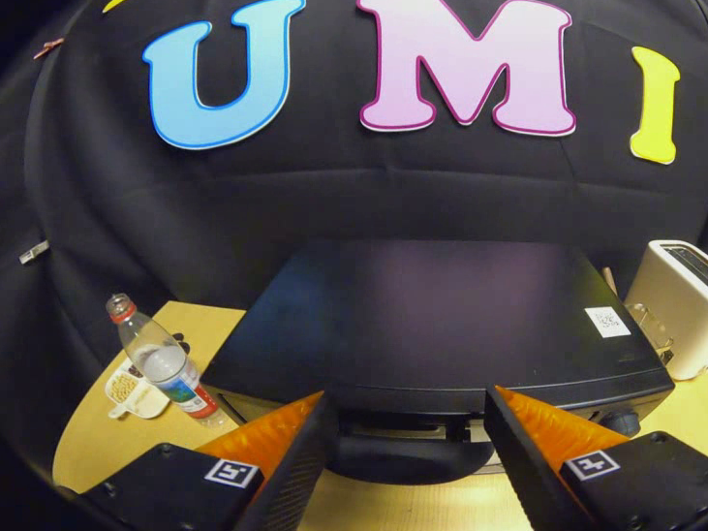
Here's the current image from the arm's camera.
**Question:** i need the depth for pixel (368, 340)
**Answer:** about 213mm

**Question:** i need the depth for pixel (227, 250)
**Answer:** about 605mm

**Question:** i need the depth for pixel (425, 62)
**Answer:** about 369mm

**Question:** i need the depth for pixel (205, 182)
**Answer:** about 530mm

**Question:** i need the depth for pixel (584, 425)
**Answer:** about 77mm

**Question:** i need the depth for pixel (599, 114)
**Answer:** about 347mm

**Question:** Let me know the depth of pixel (638, 177).
**Answer:** about 384mm

